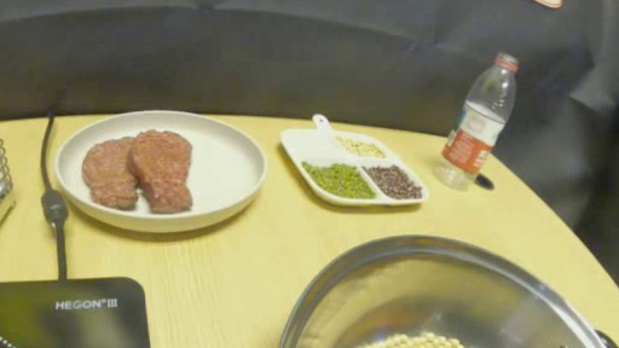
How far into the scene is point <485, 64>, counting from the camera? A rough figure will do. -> I'd say 64 centimetres.
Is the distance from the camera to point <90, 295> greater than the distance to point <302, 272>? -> Nope.
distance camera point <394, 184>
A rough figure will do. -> Roughly 47 centimetres from the viewpoint.
